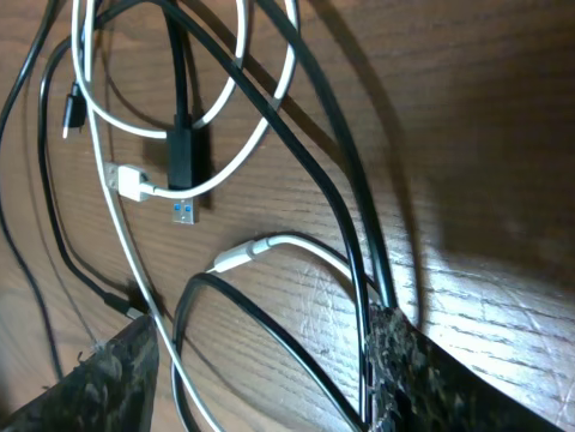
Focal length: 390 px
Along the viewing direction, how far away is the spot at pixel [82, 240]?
0.236 metres
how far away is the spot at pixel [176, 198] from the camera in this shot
0.163 metres
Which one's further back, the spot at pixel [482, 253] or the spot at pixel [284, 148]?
The spot at pixel [284, 148]
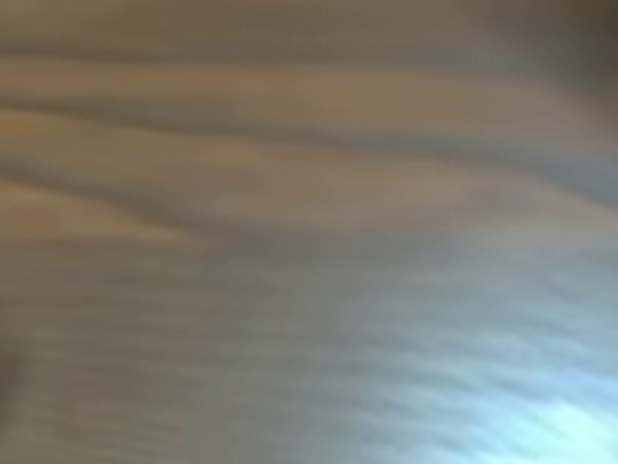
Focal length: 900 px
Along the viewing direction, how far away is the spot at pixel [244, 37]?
0.166 metres
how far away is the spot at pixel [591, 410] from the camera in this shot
0.152 metres
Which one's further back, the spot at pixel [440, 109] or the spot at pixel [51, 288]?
The spot at pixel [51, 288]
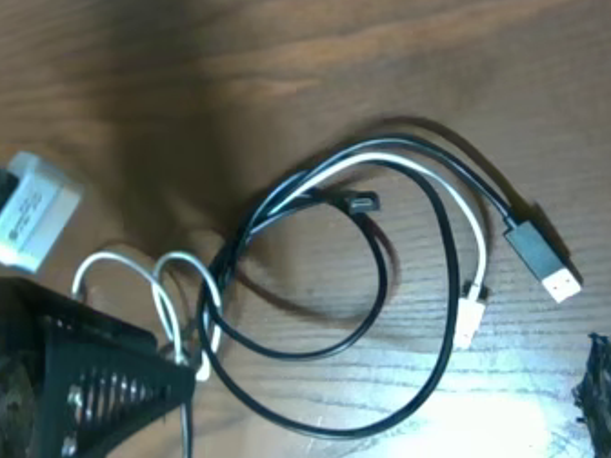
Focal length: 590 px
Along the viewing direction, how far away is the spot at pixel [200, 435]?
0.372 metres
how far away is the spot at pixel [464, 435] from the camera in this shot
0.300 metres
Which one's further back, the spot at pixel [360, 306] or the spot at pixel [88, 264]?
The spot at pixel [88, 264]
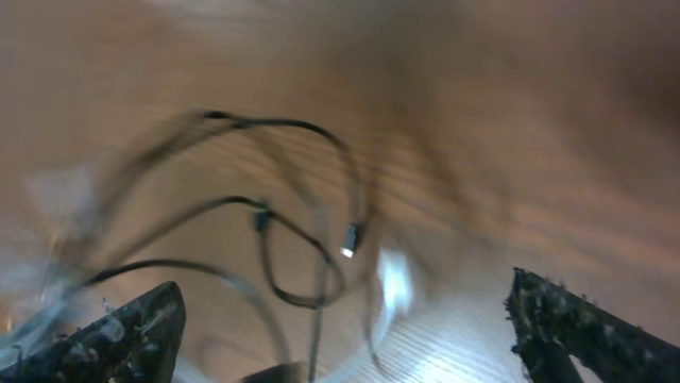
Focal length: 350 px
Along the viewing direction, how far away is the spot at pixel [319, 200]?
0.339 metres
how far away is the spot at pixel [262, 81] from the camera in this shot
0.416 metres
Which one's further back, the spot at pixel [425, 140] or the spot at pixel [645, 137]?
The spot at pixel [425, 140]
